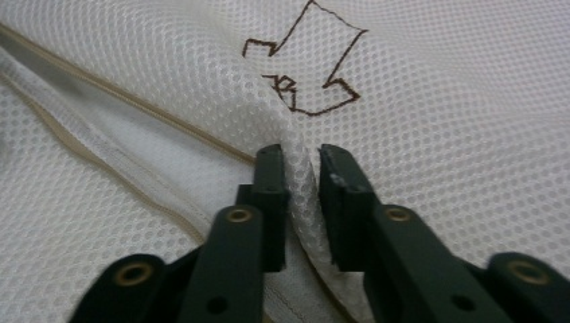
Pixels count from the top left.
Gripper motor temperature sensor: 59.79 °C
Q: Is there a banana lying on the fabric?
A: No
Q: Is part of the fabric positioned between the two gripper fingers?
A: Yes
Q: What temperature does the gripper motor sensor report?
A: The gripper motor sensor reports 59.79 °C.
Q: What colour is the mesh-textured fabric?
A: White
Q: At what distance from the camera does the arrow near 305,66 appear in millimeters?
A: about 140 mm
